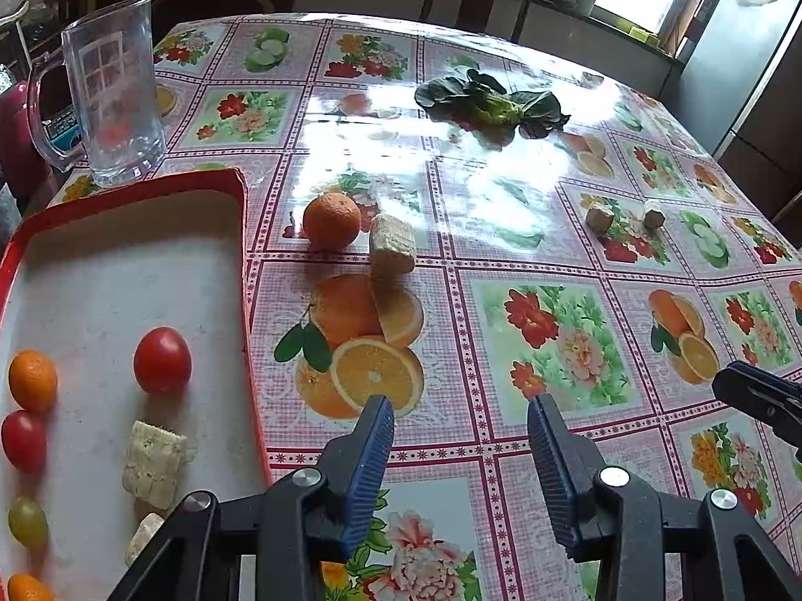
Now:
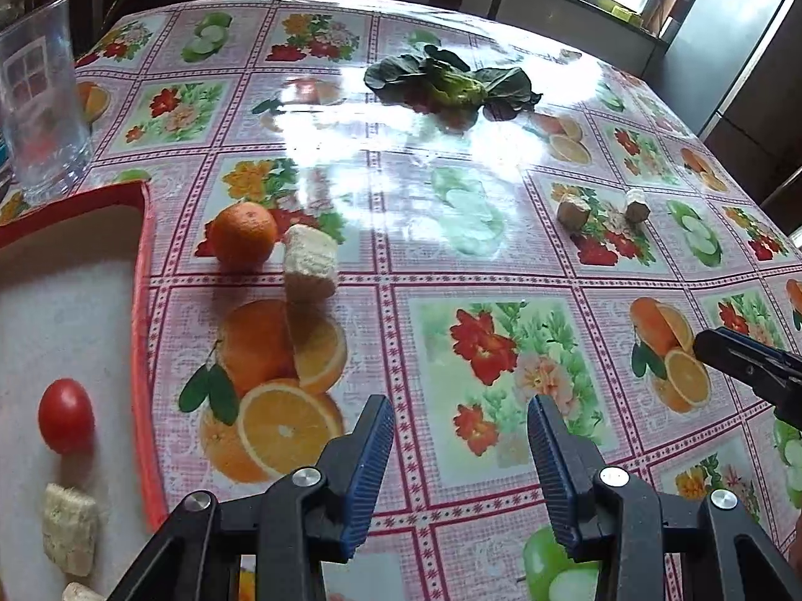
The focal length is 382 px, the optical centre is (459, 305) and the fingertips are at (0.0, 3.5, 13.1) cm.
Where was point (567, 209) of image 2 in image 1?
[594, 215]
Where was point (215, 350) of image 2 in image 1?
[308, 312]
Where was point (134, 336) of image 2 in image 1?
[230, 298]
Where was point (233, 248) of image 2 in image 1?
[328, 230]
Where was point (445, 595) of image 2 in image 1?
[506, 517]
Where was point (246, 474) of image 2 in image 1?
[338, 412]
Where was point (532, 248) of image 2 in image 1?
[566, 245]
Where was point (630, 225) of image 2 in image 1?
[647, 231]
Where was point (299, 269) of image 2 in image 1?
[388, 246]
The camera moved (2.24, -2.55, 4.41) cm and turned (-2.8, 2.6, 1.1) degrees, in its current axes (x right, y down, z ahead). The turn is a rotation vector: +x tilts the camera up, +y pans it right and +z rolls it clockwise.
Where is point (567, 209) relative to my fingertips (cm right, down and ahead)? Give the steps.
Same point in image 1: (594, 215)
Lens distortion: too large to triangulate
Depth ≈ 27.3 cm
Right of the camera ≈ 8.1 cm
Down from the camera ≈ -7.2 cm
From the fingertips = (right, down, depth) - fingertips = (8.1, -7.2, 27.3) - (0.0, 3.5, 13.1) = (8.1, -10.7, 14.2) cm
Between the fingers? no
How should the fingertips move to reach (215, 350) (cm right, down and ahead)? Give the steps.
Same point in image 1: (308, 312)
Lens distortion: too large to triangulate
Depth ≈ 15.3 cm
Right of the camera ≈ -11.5 cm
Down from the camera ≈ 2.1 cm
From the fingertips = (right, down, depth) - fingertips = (-11.5, 2.1, 15.3) - (0.0, 3.5, 13.1) = (-11.5, -1.4, 2.2) cm
Between the fingers? no
